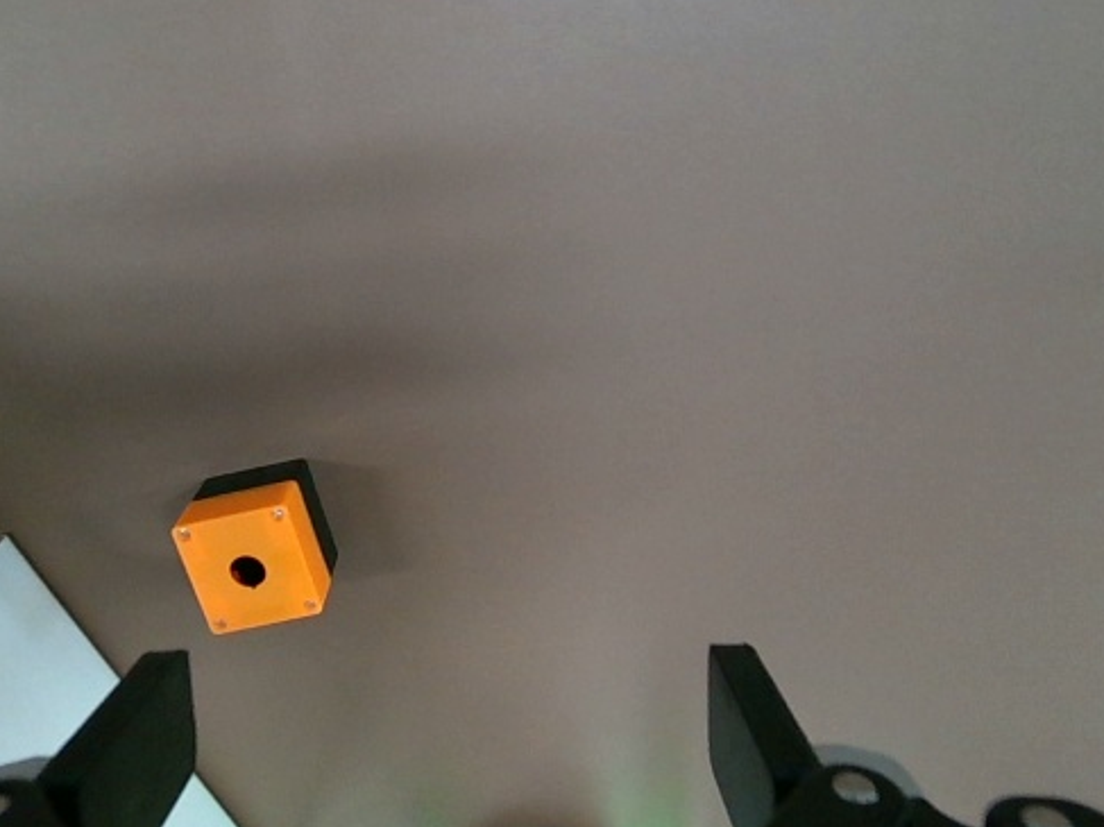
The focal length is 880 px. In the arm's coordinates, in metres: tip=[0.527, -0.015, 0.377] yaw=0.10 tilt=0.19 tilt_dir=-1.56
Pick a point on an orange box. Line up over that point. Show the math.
Orange box: pixel (255, 535)
Going straight down, the gripper lands at: (493, 247)
Error right in the picture ≈ -0.144 m
Error up in the picture ≈ -0.159 m
Picture right, in the arm's axes = (cos(yaw), sin(yaw)) = (cos(0.10), sin(0.10)) = (0.995, 0.100)
Picture up, in the arm's axes = (-sin(yaw), cos(yaw)) = (-0.100, 0.995)
Move = error right × picture right + error up × picture up = -0.144 × (0.995, 0.100) + (-0.159) × (-0.100, 0.995) = (-0.127, -0.173) m
Target = tip + move = (0.527, -0.015) + (-0.127, -0.173) = (0.400, -0.188) m
Length of the move = √((-0.127)² + (-0.173)²) = 0.215 m
Lined up before the move (within 0.02 m)? 0.215 ≥ 0.02, so no
